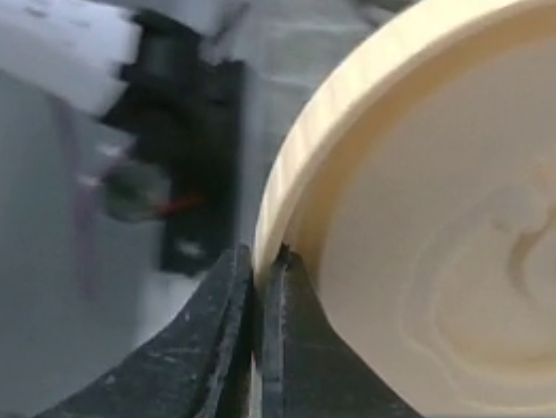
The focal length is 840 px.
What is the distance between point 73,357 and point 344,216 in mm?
555

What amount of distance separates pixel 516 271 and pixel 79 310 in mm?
569

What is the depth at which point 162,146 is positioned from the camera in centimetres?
61.1

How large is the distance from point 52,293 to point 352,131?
60.3cm

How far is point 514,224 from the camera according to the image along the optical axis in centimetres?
14.9

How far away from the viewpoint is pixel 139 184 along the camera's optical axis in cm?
69.5

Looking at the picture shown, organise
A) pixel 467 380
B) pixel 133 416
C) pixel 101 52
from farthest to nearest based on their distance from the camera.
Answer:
pixel 101 52
pixel 467 380
pixel 133 416

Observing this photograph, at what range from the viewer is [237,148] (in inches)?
26.98

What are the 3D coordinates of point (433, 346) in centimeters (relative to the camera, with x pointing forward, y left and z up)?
(16.2, -3.0, -2.6)

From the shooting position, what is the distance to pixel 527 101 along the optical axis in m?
0.135

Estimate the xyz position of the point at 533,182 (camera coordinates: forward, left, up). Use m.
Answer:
(0.145, -0.045, 0.005)

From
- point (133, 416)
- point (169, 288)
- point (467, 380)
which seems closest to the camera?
point (133, 416)

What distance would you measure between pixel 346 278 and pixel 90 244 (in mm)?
584

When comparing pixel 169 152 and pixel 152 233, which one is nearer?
pixel 169 152

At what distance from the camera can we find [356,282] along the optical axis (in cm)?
15.1

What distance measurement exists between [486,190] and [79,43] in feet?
1.494

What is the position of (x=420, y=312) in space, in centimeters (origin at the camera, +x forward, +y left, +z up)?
(15.7, -2.7, -1.9)

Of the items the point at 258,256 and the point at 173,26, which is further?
the point at 173,26

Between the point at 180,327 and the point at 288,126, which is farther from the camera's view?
the point at 288,126

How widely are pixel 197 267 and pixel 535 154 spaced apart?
52.0 cm

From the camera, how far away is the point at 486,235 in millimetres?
150

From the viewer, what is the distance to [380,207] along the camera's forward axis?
0.473 ft

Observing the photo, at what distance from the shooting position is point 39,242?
0.735m
